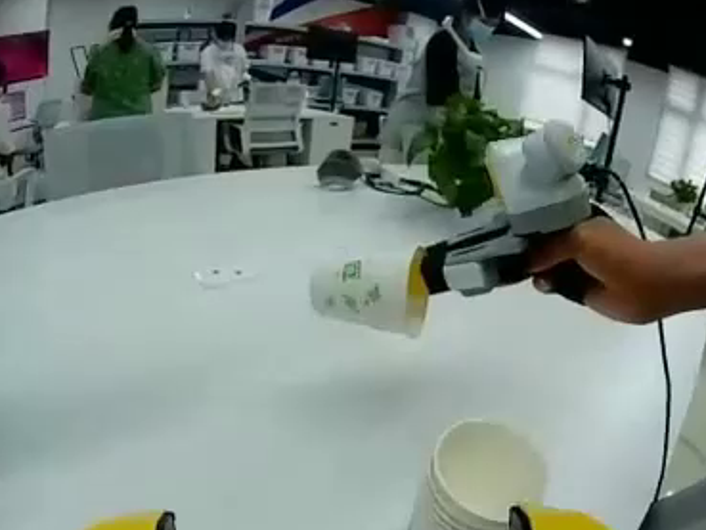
Question: How long is the paper cup seen at (370, 291) please? Use centimetres.
Answer: 9

Question: 10 cm of clearance, enough for the paper cup seen at (370, 291)? True or false?
Answer: true

Question: How far from the camera would you say the paper cup seen at (370, 291) is? Use centimetres.
Answer: 31

